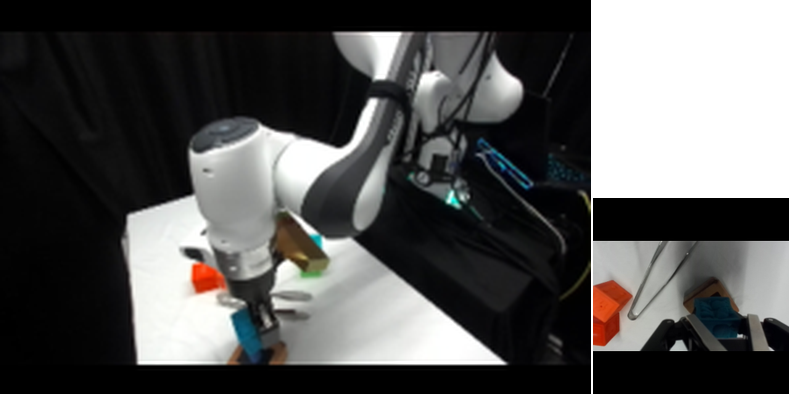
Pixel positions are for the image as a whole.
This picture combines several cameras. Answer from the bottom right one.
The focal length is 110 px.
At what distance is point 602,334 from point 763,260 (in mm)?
375

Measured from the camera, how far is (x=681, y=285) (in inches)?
9.42

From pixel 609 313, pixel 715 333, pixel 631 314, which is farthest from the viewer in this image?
pixel 631 314

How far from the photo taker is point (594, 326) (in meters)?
0.216

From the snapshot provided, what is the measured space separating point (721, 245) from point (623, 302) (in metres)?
0.232

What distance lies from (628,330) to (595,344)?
0.065 meters

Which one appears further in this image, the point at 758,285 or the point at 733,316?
the point at 758,285

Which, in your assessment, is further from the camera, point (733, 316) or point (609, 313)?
point (609, 313)

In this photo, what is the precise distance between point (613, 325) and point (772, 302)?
1.253 feet

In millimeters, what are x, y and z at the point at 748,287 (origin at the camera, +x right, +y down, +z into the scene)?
(131, -22, 243)

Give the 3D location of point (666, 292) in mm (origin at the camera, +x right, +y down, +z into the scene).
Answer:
(-58, -10, 245)

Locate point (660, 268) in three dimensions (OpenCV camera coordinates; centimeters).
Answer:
(-6.6, -6.2, 22.8)

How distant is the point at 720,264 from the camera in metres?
0.226

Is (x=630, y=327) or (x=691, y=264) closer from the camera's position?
(x=691, y=264)

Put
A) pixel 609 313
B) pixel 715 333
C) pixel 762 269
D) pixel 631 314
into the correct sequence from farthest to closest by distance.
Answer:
pixel 631 314 → pixel 762 269 → pixel 609 313 → pixel 715 333

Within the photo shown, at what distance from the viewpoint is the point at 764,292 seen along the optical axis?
24.7 cm

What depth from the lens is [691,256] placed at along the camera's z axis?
221 millimetres

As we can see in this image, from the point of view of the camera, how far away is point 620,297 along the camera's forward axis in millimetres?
217

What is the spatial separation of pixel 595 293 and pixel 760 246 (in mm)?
334

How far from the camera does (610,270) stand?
22.8 centimetres

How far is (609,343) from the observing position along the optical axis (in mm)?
287

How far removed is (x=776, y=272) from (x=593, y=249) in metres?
0.389

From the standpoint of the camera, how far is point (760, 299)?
0.252 m
